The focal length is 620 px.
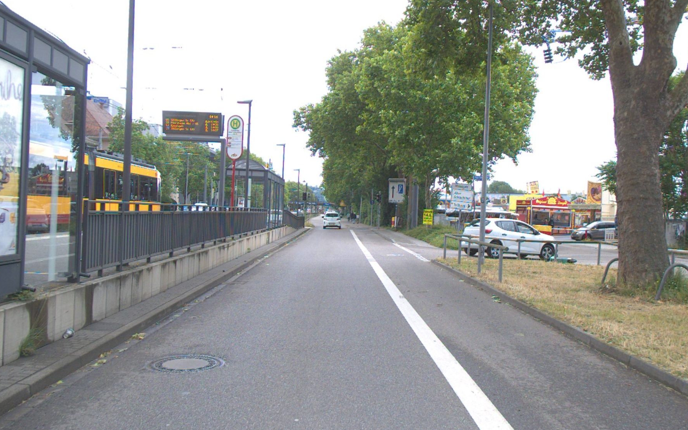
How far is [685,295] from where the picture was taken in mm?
11017

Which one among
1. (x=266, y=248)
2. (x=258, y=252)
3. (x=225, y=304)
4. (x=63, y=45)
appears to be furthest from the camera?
(x=266, y=248)

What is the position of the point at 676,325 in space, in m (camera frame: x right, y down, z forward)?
(4.49, 1.43, 8.37)

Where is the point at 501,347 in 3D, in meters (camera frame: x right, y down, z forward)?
(1.83, 1.46, 7.23)

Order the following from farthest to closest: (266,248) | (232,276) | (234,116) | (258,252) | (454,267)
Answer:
(266,248)
(258,252)
(234,116)
(454,267)
(232,276)

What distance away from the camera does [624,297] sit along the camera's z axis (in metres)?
11.3

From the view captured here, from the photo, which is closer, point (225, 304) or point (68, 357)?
point (68, 357)

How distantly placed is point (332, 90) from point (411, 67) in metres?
37.0

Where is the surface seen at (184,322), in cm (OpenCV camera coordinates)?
(-223, 142, 876)

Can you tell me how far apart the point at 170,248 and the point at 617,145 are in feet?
30.0

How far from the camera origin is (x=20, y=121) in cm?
597

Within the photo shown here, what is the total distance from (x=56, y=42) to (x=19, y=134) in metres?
1.23

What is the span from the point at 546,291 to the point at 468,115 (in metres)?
26.0

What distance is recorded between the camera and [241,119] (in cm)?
2039

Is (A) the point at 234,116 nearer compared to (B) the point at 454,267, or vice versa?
(B) the point at 454,267

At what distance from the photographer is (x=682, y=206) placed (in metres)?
32.7

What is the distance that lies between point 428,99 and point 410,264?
17614 mm

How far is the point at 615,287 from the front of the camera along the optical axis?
11991 mm

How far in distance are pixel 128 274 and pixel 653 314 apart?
7.69m

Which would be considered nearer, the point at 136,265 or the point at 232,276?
the point at 136,265

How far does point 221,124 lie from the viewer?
17.6 metres

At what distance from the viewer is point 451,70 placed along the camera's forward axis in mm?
19233

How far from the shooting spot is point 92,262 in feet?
25.9
